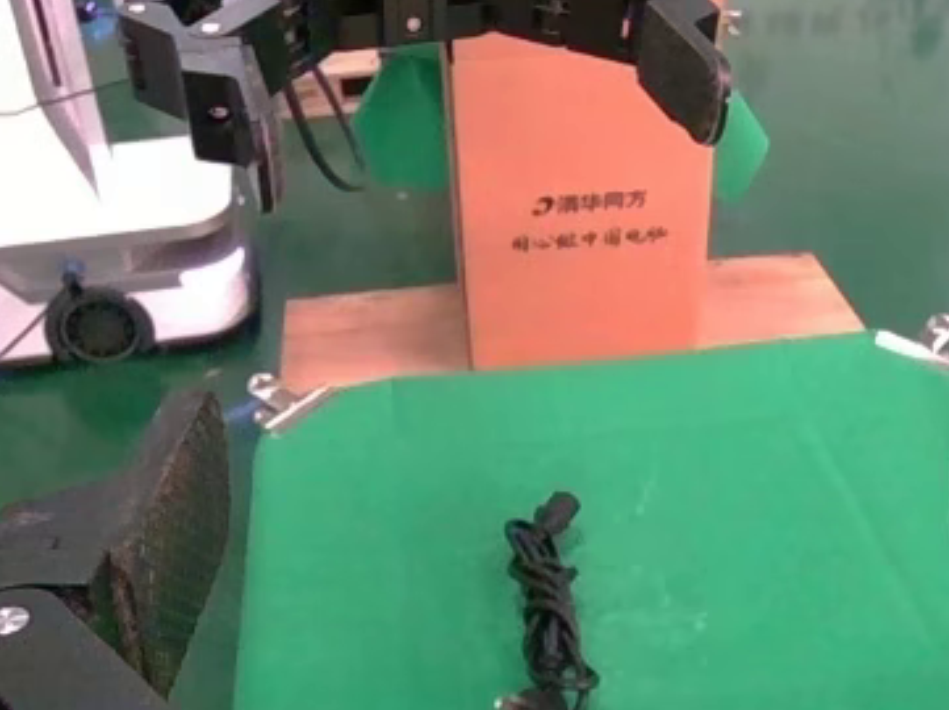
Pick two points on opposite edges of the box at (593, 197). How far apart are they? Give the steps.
Real span ~ 40.0 cm
Edge pixels: (453, 204), (708, 193)
Apparent span = sqrt((708 - 453)**2 + (204 - 193)**2) = 255 px
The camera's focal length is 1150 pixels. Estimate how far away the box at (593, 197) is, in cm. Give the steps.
Distance = focal length * real span / apparent span = 1150 * 40.0 / 255 = 180.4 cm
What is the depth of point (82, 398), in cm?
220.5
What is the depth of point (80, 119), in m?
2.104
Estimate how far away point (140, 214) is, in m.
2.149
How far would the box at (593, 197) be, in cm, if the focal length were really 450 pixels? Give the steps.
Distance = focal length * real span / apparent span = 450 * 40.0 / 255 = 70.6 cm
